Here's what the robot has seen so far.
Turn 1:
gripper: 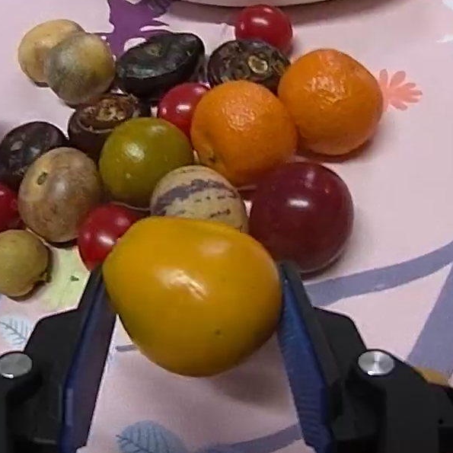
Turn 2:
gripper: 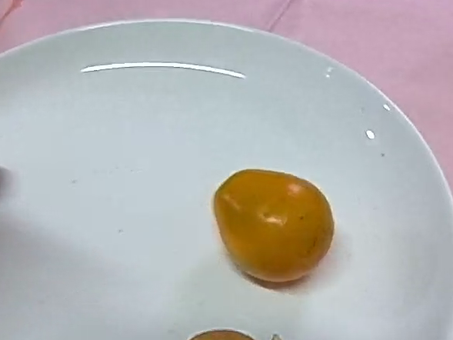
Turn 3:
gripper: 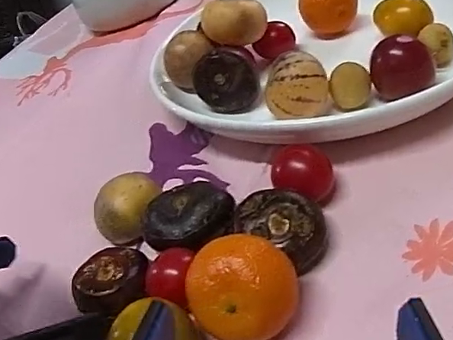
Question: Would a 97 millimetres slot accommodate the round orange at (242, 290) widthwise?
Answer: yes

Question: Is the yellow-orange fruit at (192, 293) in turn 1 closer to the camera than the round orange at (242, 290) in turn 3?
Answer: yes

